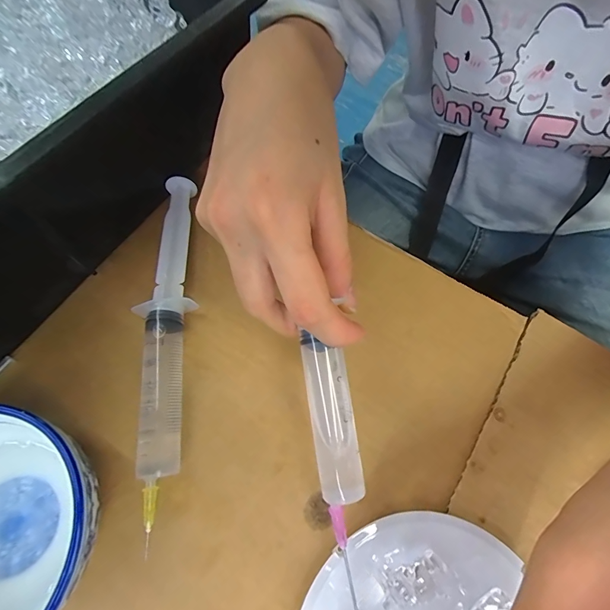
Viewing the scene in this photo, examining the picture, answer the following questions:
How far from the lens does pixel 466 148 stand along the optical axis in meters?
0.368

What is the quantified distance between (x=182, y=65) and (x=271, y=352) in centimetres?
16.8

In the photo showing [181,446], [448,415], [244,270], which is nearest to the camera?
[244,270]

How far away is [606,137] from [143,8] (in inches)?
13.26

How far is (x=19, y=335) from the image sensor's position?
0.206 meters

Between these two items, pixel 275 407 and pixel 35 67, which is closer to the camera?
pixel 275 407

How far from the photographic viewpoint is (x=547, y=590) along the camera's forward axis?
0.329ft

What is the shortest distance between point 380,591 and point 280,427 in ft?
0.292

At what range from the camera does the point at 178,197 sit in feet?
0.796

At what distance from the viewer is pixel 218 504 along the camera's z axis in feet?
0.594

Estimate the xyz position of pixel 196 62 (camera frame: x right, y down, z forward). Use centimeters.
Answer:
(-6.1, -13.8, 19.7)

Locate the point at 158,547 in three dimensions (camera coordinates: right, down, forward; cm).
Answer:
(-7.3, 12.0, 17.2)

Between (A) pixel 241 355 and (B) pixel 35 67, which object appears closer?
(A) pixel 241 355

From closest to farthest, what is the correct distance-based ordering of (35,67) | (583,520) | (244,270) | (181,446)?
(583,520) < (244,270) < (181,446) < (35,67)

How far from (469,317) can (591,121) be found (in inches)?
6.22

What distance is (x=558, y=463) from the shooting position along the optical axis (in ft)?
0.656

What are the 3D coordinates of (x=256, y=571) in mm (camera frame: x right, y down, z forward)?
(-24, 131, 171)

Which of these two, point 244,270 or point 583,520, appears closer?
point 583,520

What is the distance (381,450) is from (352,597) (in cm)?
6.8

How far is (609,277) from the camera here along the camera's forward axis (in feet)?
1.256

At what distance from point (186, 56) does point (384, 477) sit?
0.255 metres

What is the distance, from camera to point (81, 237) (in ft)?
0.679

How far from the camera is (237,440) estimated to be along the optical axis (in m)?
0.195
